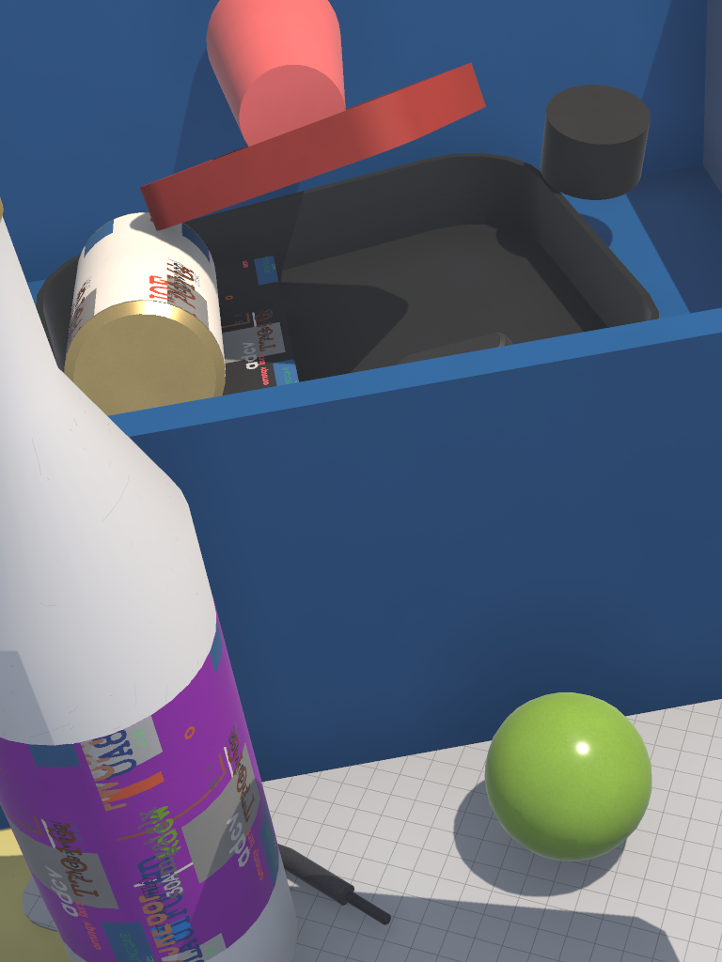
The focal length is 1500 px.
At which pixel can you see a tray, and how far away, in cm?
(315, 147), 61.9 cm

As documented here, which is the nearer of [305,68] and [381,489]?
[381,489]

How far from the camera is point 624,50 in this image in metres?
0.814

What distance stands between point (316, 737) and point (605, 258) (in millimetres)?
298

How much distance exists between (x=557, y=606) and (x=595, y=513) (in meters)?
0.043

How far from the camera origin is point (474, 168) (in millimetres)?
817

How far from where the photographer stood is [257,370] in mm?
697

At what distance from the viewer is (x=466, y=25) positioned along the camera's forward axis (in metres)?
0.794

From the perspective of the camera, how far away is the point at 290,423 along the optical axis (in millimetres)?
460

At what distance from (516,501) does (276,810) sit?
154 millimetres

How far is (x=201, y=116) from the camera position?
0.808 m

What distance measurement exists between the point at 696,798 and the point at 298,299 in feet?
1.230

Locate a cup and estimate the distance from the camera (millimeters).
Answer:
(276, 63), 672 millimeters

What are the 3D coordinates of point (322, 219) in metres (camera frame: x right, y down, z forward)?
(-0.021, -0.143, 0.816)

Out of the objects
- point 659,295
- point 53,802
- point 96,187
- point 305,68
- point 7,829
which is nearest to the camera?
point 53,802

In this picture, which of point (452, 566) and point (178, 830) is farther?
point (452, 566)

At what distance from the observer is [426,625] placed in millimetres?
522

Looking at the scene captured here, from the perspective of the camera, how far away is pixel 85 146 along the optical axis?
81.0 cm

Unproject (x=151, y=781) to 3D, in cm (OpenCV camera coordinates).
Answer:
(-5.7, 8.2, 40.7)
